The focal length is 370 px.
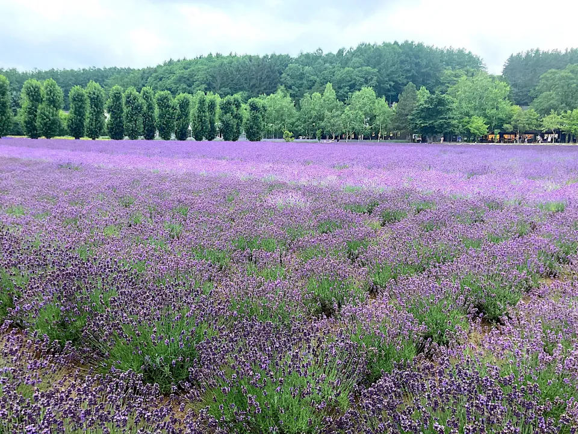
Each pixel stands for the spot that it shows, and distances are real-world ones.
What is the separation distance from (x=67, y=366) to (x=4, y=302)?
1.00m

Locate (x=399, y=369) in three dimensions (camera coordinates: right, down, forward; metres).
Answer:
(0.62, 0.85, 2.08)

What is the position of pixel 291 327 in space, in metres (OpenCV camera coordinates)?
(0.01, 0.72, 2.44)

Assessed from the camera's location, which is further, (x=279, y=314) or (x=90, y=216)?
(x=90, y=216)

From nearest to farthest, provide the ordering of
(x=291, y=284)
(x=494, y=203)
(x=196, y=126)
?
(x=291, y=284) → (x=494, y=203) → (x=196, y=126)

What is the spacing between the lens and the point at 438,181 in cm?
811

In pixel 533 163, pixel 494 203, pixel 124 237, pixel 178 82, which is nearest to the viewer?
pixel 124 237

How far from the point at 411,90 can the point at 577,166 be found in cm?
4280

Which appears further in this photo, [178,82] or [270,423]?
[178,82]

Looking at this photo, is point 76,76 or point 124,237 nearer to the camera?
point 124,237

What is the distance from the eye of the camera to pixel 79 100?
33.1m

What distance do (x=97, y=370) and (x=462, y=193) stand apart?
6298 mm

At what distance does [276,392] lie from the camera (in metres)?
1.67

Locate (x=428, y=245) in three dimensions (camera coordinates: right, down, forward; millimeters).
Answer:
(1441, 288, 3814)

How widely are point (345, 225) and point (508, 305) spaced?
7.24 ft

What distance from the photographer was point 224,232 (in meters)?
4.18

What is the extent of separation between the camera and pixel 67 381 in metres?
2.10

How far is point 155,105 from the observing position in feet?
117

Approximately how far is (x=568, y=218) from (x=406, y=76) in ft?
259

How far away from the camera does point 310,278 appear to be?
310 cm

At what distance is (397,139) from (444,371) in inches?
2240

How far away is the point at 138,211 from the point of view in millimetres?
5207

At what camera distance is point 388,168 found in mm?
10781
